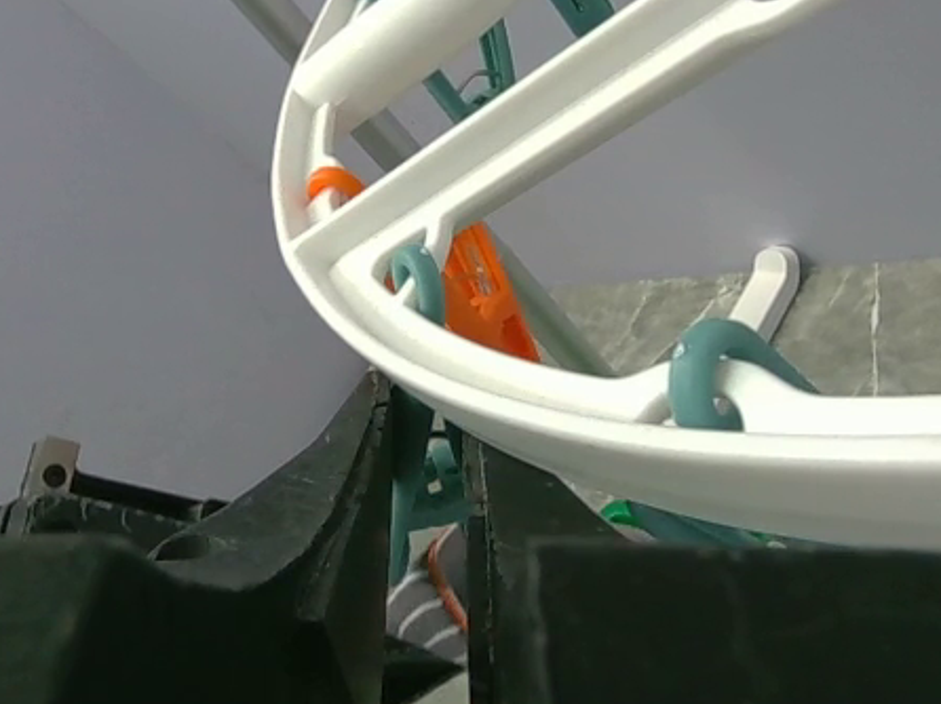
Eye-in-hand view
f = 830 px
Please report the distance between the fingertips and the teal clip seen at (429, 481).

Something like 2.0 cm.

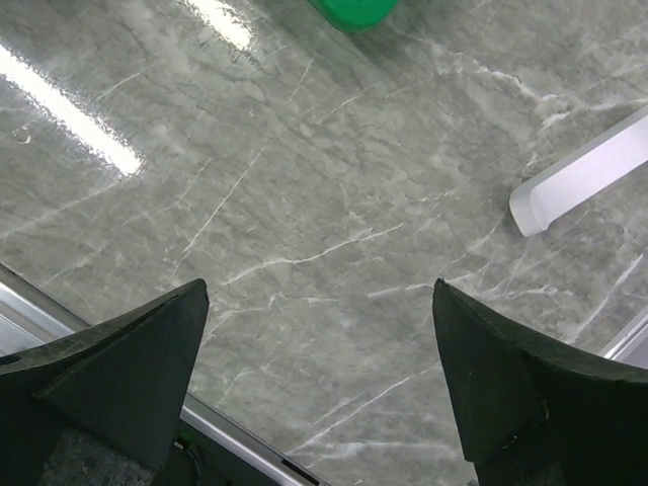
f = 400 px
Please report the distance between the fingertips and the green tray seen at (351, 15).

Something like 13.6 cm.

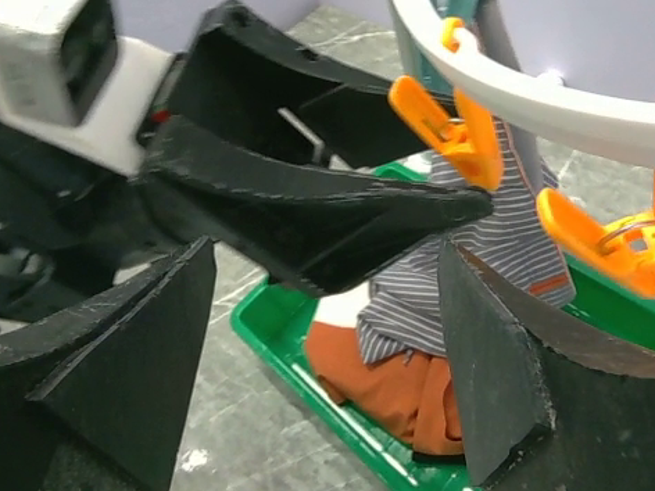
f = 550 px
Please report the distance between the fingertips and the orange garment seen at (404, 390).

Something like 35.9 cm.

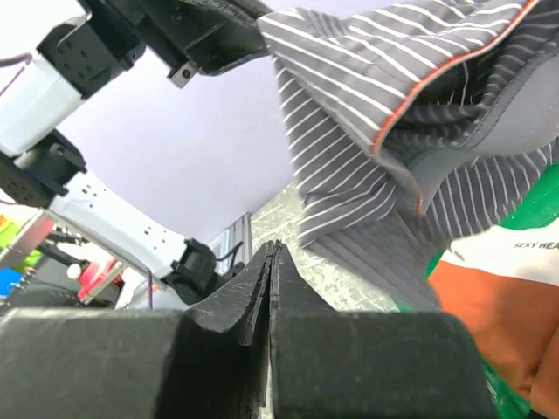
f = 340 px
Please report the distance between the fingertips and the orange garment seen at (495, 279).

Something like 25.4 cm.

